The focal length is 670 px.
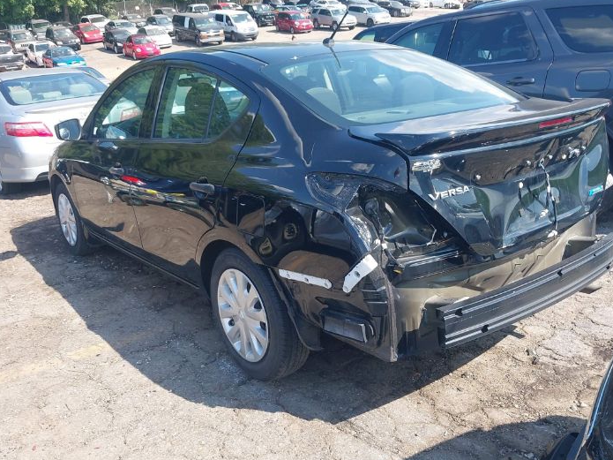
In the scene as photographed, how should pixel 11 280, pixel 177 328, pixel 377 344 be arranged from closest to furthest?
pixel 377 344 → pixel 177 328 → pixel 11 280

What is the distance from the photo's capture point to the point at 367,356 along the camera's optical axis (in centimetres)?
405

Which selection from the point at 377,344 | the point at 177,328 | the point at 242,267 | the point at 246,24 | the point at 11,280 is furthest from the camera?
the point at 246,24

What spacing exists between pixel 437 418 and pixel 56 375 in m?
2.29

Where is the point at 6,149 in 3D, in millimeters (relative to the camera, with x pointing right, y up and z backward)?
(-3790, 1014, -8322)

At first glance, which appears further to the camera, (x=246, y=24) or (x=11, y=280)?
(x=246, y=24)

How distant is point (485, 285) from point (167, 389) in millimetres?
1870

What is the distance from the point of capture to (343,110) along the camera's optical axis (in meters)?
3.54

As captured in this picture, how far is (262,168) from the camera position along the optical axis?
11.3 feet

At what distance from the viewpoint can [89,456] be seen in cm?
328

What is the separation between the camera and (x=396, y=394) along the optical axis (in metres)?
3.65

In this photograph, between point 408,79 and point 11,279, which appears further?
point 11,279

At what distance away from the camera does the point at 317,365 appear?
13.1ft

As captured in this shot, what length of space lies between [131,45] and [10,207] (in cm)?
3056

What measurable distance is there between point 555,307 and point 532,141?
1673 mm

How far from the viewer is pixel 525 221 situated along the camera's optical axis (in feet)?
10.7

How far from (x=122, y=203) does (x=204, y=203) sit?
1.25 metres

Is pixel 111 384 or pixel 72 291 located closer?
pixel 111 384

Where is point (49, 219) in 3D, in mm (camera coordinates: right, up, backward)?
(-2939, 121, -7579)

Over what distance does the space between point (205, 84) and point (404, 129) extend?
1466mm

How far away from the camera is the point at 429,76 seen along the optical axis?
164 inches

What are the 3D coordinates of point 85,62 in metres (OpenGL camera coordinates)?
(-11.26, 8.56, -33.63)

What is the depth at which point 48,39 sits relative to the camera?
40791mm
